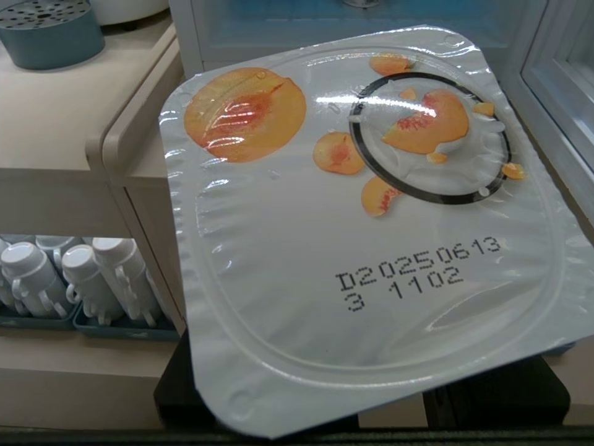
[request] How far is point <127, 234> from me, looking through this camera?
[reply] 44.8 cm
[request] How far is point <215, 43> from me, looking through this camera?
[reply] 43.1 cm
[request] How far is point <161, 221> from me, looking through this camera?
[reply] 41.6 cm
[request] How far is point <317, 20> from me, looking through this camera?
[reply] 46.9 cm
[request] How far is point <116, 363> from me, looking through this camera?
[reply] 77.6 cm
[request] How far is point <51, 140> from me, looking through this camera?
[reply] 40.4 cm
